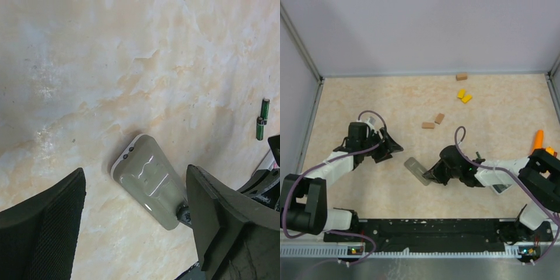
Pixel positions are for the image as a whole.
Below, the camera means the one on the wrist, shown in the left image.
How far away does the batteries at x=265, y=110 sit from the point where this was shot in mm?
Looks like 400 millimeters.
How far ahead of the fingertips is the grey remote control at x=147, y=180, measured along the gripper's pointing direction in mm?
35 millimeters along the approach axis.
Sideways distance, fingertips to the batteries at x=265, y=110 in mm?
It's 201 millimeters right.
